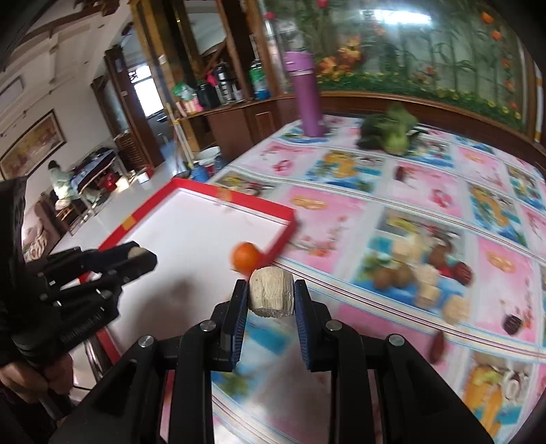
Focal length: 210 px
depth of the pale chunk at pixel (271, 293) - 4.3 in
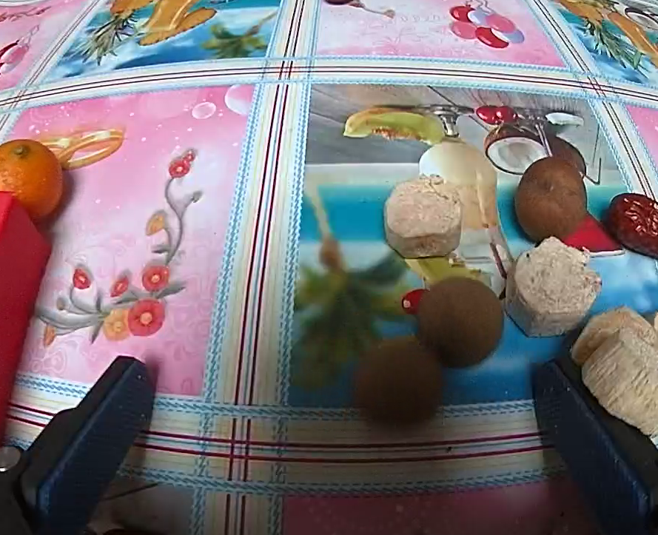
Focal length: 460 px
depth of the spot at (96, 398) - 3.5 in
